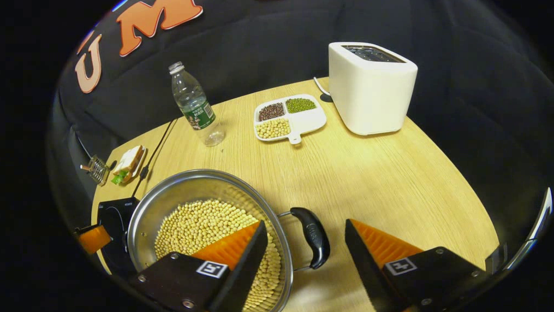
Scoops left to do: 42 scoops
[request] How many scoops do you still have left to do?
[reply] I have 42 scoops left to do.
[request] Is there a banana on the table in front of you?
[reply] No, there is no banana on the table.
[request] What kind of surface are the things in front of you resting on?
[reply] They are resting on a light wood-coloured table.
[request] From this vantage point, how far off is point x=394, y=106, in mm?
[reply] Seen from the camera, point x=394, y=106 lies at a depth of 228 mm.
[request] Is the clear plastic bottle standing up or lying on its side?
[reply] The clear plastic bottle is standing up.
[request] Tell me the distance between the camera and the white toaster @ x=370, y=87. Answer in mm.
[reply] Seen from the camera, the white toaster @ x=370, y=87 lies at a depth of 208 mm.
